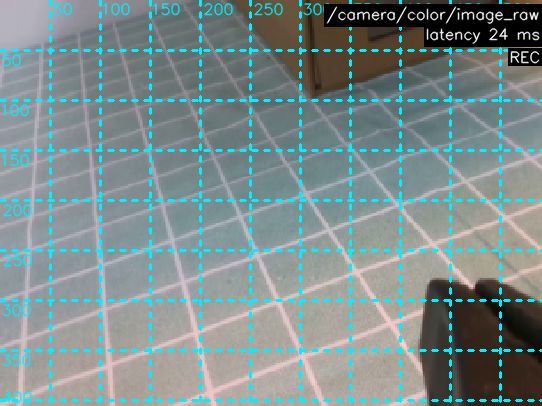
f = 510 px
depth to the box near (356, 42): 42.5 cm
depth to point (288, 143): 40.2 cm
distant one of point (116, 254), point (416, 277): point (116, 254)
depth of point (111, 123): 48.2 cm
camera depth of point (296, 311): 27.8 cm
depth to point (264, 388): 24.8 cm
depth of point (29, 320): 31.3 cm
